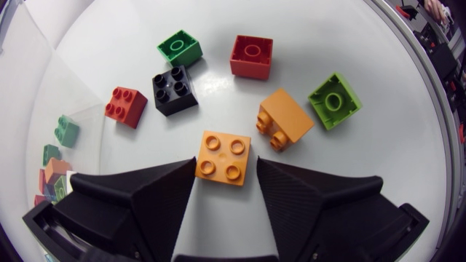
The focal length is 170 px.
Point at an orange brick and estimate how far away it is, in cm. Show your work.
Pixel: (221, 157)
Edges: (199, 153), (247, 162)
Apparent size = sqrt((247 - 199)^2 + (162 - 153)^2) = 49 px
Physical size: about 3.2 cm
Distance from the camera = focal length * physical size / apparent size = 170 * 3.2 / 49 = 11.1 cm
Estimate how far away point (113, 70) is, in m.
0.172
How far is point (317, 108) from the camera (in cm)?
11.4
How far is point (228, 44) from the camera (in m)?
0.159
